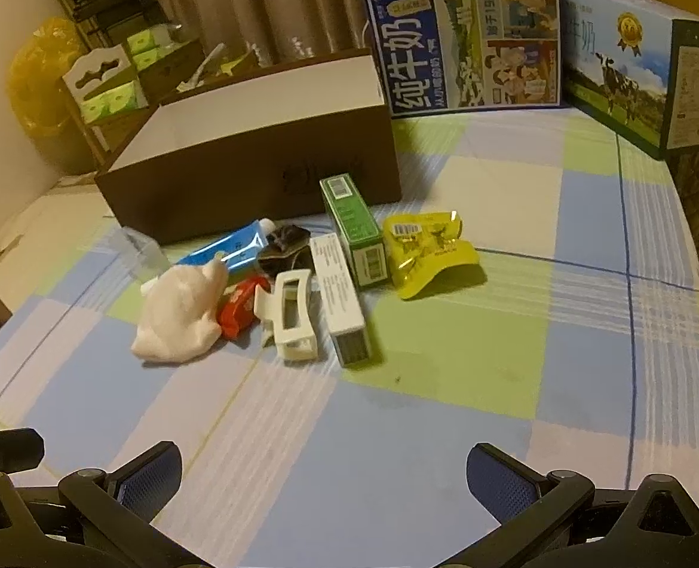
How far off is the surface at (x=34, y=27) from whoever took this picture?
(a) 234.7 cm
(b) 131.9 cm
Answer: b
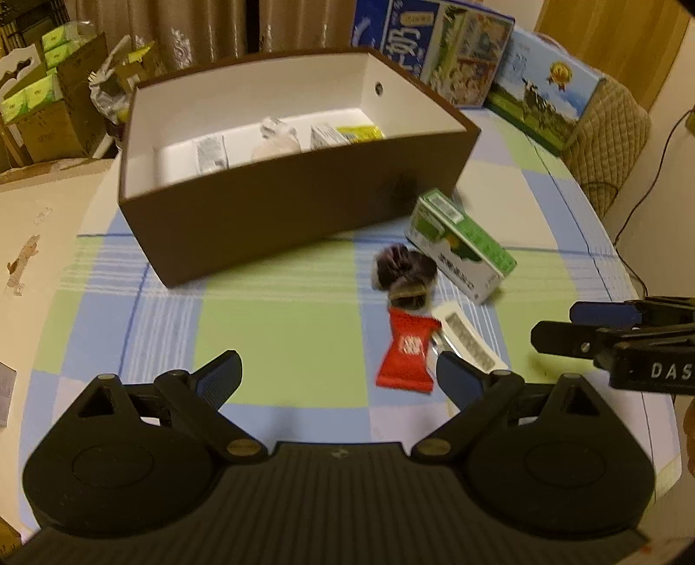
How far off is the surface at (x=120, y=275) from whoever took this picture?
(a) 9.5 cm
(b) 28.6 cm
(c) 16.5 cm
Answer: b
